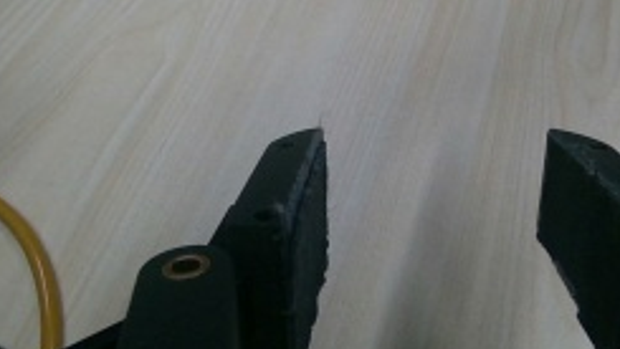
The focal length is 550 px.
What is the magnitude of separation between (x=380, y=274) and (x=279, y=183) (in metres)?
0.088

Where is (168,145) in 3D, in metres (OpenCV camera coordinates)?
(-0.049, -0.011, 0.201)

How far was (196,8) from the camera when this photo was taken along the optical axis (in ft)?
0.768

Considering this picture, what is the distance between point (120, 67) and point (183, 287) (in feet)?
0.568

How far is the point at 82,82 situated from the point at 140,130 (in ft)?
0.120

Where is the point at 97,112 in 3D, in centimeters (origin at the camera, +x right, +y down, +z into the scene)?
(-7.7, -2.3, 21.3)

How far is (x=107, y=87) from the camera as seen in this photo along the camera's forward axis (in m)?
0.219

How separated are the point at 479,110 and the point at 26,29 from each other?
0.615ft

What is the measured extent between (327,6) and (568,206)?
161mm

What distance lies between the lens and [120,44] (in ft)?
0.752

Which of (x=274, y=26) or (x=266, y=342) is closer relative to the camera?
(x=266, y=342)

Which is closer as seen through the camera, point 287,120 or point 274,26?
point 287,120

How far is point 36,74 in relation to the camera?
8.95 inches

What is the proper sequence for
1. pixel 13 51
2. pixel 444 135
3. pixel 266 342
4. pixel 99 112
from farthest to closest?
pixel 13 51
pixel 99 112
pixel 444 135
pixel 266 342

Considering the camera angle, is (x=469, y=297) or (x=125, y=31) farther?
(x=125, y=31)

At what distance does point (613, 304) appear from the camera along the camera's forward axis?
0.074 metres

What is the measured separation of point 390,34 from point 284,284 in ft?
0.510

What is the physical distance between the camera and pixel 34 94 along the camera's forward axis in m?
0.222

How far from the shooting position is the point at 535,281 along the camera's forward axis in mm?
157

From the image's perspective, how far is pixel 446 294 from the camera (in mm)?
160

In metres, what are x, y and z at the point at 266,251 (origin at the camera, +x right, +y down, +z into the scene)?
(-0.006, 0.010, 0.077)

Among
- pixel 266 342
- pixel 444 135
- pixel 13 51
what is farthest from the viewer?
pixel 13 51

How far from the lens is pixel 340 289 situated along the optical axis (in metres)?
0.166
